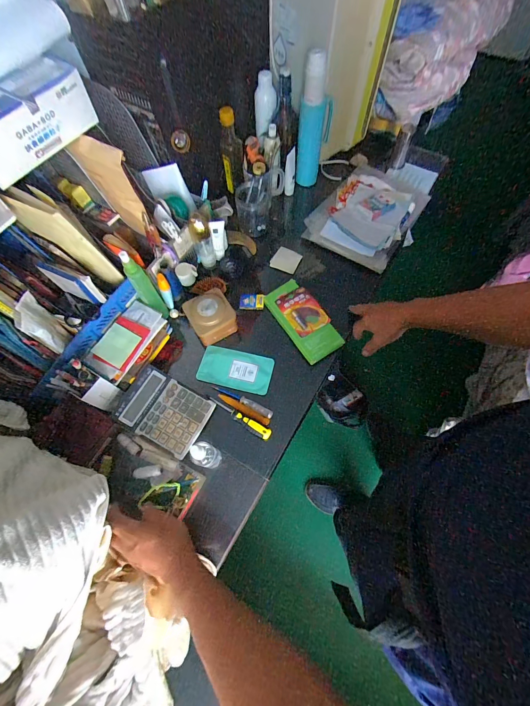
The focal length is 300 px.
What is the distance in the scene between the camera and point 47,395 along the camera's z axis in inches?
22.01

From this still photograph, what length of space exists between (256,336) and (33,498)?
0.494 m

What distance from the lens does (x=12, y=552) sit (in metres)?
0.305

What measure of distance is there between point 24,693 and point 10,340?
1.544ft

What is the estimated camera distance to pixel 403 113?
0.924 meters

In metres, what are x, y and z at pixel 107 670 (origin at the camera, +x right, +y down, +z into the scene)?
(-0.214, 0.432, 0.409)

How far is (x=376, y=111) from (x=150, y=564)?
1.271m

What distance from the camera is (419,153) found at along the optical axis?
3.234 feet

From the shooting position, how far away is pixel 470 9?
872 mm

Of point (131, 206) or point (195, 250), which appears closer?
point (131, 206)

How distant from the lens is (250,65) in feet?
2.323

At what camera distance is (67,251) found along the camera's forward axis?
590 mm

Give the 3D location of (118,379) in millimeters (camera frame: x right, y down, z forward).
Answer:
(-303, 55, 623)

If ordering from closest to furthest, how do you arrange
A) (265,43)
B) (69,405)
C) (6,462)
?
1. (6,462)
2. (69,405)
3. (265,43)

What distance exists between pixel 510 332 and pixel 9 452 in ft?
2.345

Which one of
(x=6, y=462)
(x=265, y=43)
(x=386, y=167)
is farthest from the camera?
(x=386, y=167)

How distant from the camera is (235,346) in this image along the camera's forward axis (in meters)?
0.715

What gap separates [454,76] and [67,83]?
1074mm

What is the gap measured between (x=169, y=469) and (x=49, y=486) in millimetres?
222

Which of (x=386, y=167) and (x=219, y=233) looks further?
(x=386, y=167)

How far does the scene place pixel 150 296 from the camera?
0.671 meters

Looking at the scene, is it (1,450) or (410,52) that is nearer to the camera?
(1,450)

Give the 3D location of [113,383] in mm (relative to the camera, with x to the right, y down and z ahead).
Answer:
(-311, 63, 620)
